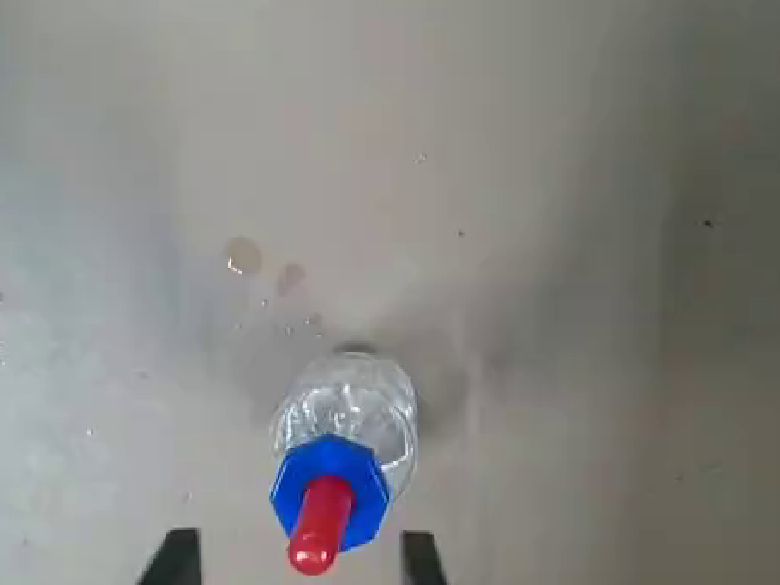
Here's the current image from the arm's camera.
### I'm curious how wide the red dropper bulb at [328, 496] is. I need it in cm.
1.3 cm.

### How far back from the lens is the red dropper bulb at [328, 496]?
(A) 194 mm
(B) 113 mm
A

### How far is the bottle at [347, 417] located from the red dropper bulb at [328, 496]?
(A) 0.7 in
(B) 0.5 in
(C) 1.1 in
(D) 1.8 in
D

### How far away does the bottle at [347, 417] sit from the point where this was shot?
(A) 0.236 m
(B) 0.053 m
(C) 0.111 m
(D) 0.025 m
A

